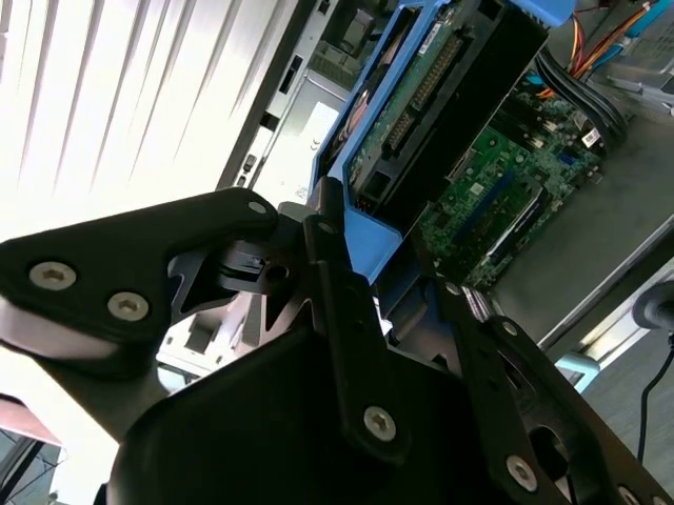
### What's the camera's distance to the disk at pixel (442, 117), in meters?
0.125 meters

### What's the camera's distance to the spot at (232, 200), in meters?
0.105 meters

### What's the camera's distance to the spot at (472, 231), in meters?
0.482 meters

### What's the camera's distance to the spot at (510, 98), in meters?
0.429 meters

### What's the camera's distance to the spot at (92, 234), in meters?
0.076 meters

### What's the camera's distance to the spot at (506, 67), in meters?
0.116 meters

